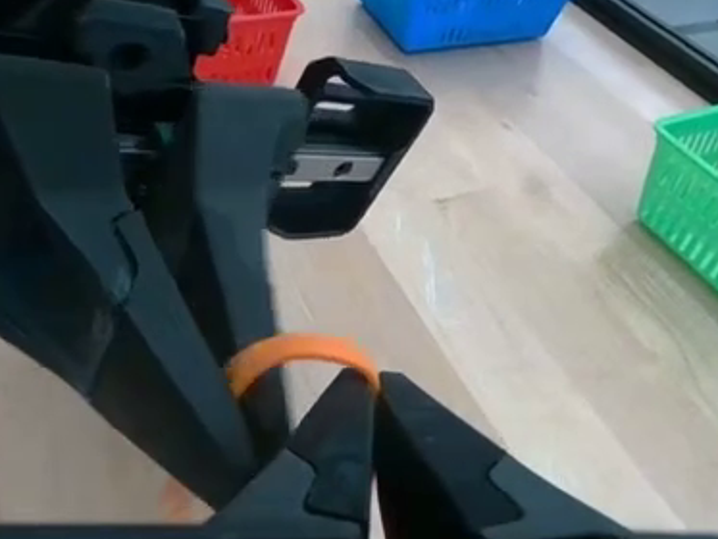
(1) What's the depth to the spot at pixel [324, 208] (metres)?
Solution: The camera sees the spot at pixel [324, 208] at a depth of 0.198 metres.
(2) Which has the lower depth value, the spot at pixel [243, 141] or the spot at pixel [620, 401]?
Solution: Between the spot at pixel [243, 141] and the spot at pixel [620, 401], the one more in the foreground is the spot at pixel [243, 141].
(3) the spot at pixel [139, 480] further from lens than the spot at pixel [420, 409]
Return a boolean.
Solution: true
